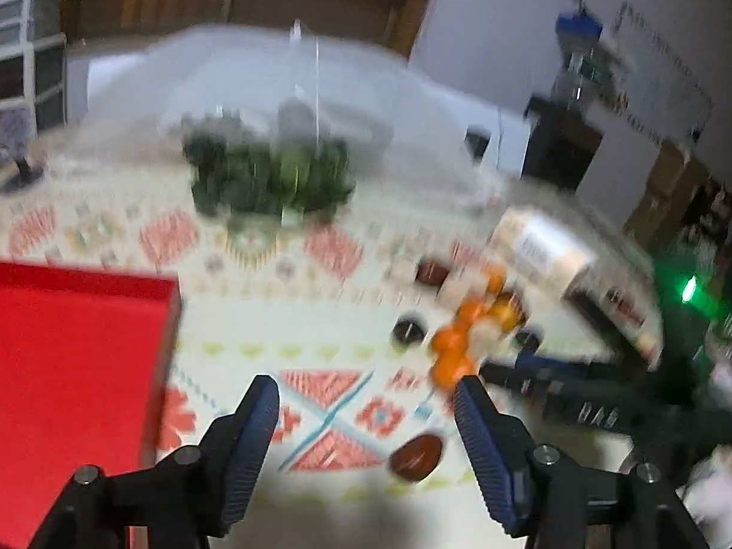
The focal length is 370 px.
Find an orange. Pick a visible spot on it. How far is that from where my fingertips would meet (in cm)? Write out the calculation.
Where the fingertips would meet: pixel (366, 382), depth: about 13.1 cm
Orange: pixel (452, 366), depth: about 27.6 cm
Ahead = object depth - fingertip depth = 27.6 - 13.1 = 14.5 cm
Right of the fingertips: about 6.7 cm
Down from the fingertips: about 2.8 cm
Total distance = sqrt(ahead^2 + right^2 + down^2) = sqrt(14.5^2 + 6.7^2 + 2.8^2) = 16.2 cm
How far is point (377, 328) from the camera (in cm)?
32.3
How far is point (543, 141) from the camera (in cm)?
144.0
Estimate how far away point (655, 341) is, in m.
0.424
